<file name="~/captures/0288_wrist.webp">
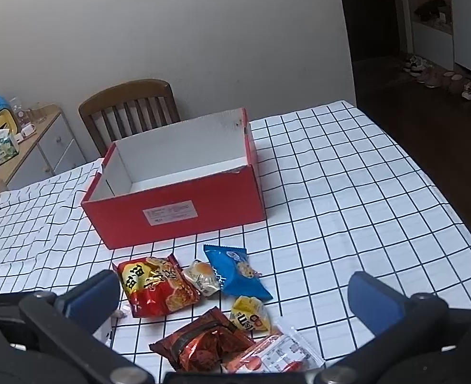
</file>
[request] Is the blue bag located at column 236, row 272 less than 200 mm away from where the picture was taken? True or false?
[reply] False
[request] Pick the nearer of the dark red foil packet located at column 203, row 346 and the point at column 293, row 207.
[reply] The dark red foil packet located at column 203, row 346
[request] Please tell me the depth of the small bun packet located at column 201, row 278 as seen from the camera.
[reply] Around 457 mm
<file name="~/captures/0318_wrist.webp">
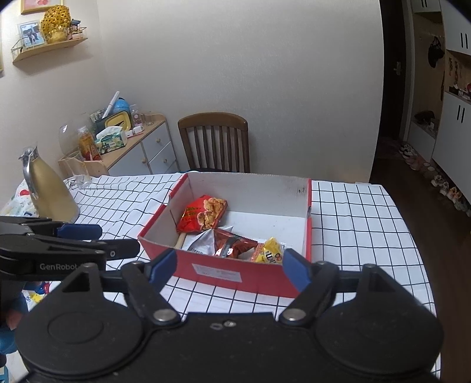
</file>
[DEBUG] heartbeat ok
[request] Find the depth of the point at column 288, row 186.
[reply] Around 451 mm
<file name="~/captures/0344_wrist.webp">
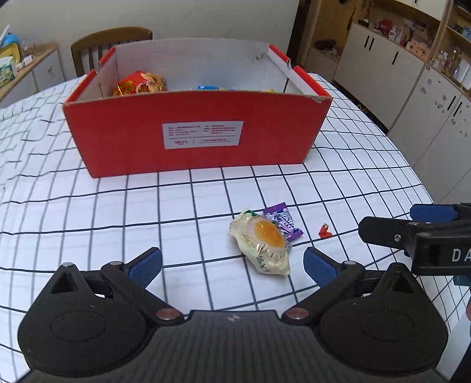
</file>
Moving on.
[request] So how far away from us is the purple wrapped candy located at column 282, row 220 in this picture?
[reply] Around 226 mm
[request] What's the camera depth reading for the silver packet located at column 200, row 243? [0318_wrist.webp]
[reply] Around 426 mm
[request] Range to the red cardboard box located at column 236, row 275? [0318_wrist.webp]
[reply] Around 328 mm
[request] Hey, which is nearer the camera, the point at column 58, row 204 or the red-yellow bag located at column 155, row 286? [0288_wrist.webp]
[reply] The red-yellow bag located at column 155, row 286
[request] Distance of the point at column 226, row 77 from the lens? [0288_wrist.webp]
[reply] Around 1452 mm
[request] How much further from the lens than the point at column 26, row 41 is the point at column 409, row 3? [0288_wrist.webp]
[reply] Around 1358 mm
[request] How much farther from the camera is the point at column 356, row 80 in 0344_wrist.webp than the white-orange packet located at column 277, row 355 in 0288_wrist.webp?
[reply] 1527 mm
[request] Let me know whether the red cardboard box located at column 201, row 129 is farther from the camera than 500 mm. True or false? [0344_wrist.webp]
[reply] False
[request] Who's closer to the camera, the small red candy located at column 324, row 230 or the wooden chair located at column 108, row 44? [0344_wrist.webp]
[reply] The small red candy
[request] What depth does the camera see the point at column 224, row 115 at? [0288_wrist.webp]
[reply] Around 683 mm
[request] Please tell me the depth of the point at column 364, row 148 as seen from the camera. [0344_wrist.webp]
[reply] Around 353 mm
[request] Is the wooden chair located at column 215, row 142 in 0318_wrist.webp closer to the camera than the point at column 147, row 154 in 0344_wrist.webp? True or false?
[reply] False
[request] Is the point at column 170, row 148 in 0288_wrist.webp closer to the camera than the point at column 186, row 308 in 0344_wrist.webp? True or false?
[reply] False
